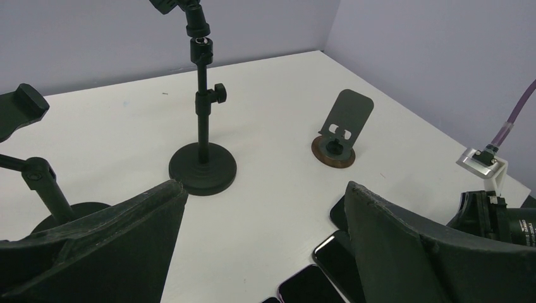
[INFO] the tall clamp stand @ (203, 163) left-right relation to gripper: left
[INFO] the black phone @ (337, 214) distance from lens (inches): 17.9
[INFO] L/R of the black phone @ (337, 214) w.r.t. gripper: right
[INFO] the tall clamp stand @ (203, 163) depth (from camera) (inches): 18.0
